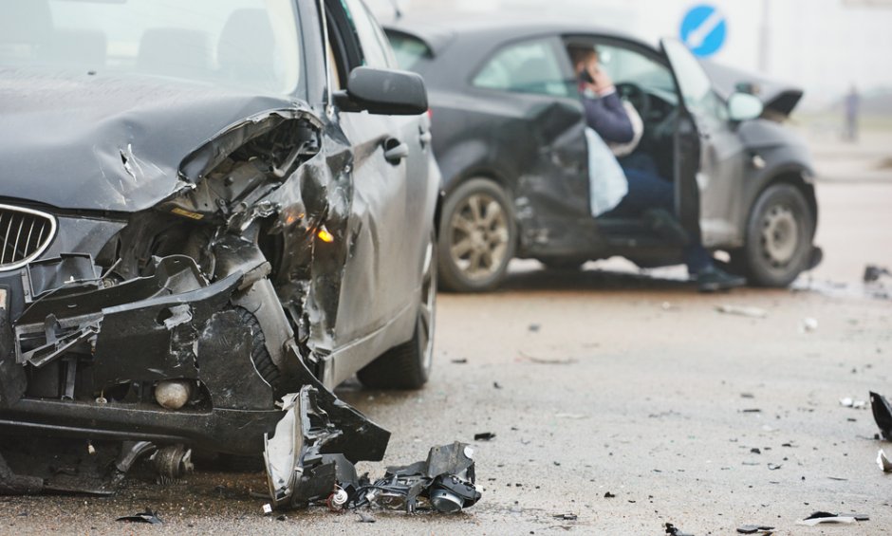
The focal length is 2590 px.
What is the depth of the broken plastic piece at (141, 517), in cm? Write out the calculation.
Opposite edges: (116, 518), (162, 522)
Real span ≈ 13.6 cm
Apparent span = √((162 − 116)² + (522 − 518)²) = 46 px
Distance from the camera = focal length × real span ÷ apparent span = 2590 × 13.6 ÷ 46 = 765.7 cm
